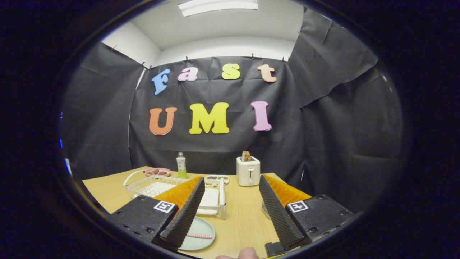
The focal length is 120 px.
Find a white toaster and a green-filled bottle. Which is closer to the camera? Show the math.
White toaster: pixel (248, 167), depth ~ 57.4 cm
Green-filled bottle: pixel (181, 159), depth ~ 64.8 cm
Depths: 57.4 < 64.8
Answer: white toaster
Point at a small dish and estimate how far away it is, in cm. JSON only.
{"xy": [163, 172], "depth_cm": 69.7}
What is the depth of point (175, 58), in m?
1.022
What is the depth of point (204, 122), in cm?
94.6
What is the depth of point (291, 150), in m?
0.922
